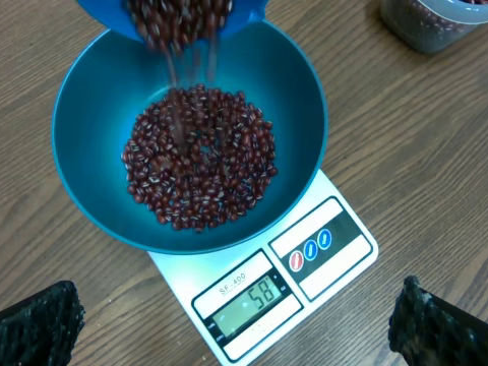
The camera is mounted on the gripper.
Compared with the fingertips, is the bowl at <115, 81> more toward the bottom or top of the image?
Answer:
top
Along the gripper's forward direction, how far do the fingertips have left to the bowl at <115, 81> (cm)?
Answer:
17.6
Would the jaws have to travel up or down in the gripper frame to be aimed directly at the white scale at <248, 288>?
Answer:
down
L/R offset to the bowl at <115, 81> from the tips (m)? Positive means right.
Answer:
-0.091
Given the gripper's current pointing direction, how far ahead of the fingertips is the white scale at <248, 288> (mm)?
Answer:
120
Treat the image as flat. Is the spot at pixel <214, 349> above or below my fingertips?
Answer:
below
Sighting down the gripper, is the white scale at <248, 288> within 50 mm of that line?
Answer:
no
